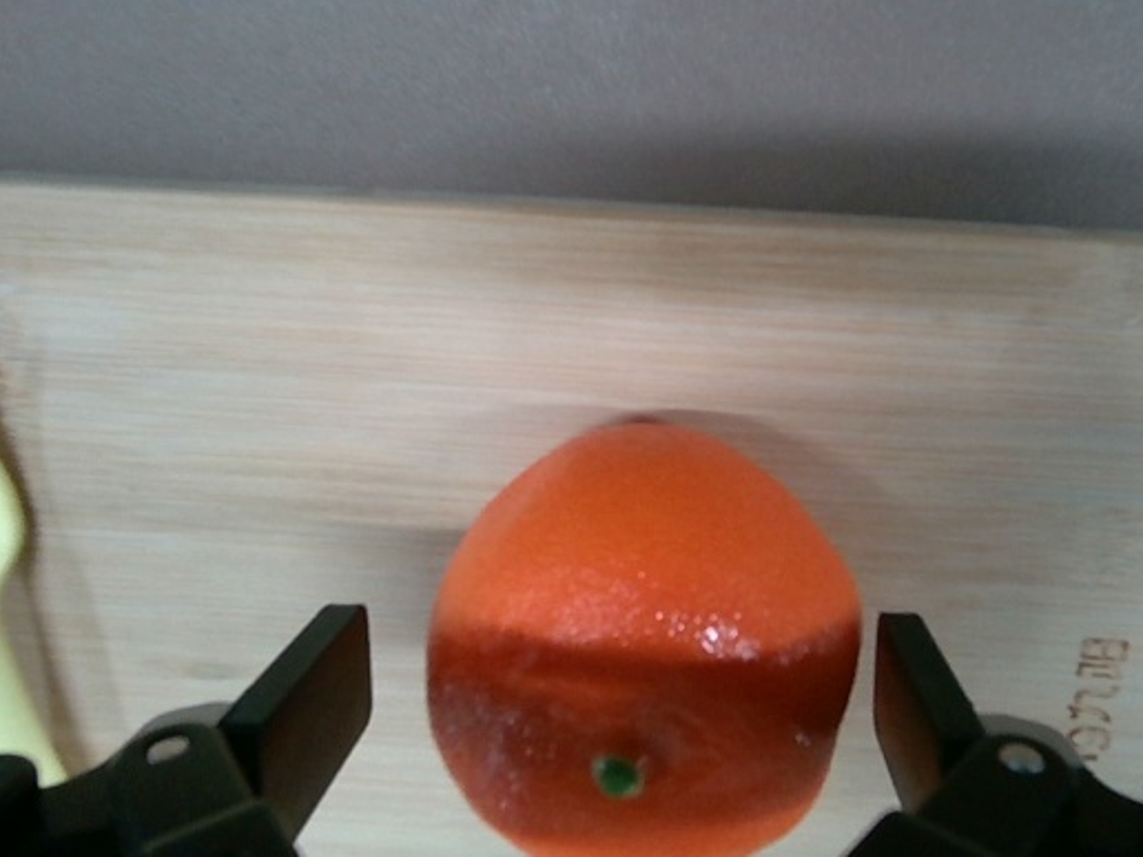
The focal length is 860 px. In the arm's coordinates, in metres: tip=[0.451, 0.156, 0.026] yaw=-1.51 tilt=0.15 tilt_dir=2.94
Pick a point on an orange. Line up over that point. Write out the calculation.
Orange: at (643, 623)
Spot straight below the gripper: (624, 659)
Offset right in the image ≈ 0.007 m
Offset up in the image ≈ 0.030 m
Image right, in the arm's axes = (cos(yaw), sin(yaw)) = (cos(-1.51), sin(-1.51)) = (0.061, -0.998)
Image up, in the arm's axes = (-sin(yaw), cos(yaw)) = (0.998, 0.061)
Move = offset right × image right + offset up × image up = 0.007 × (0.061, -0.998) + 0.030 × (0.998, 0.061) = (0.030, -0.005) m
Goal = tip + move = (0.451, 0.156) + (0.030, -0.005) = (0.481, 0.151) m
Distance to move = √(0.030² + (-0.005)²) = 0.030 m
Lined up already (within 0.02 m)? 0.030 ≥ 0.02, so no
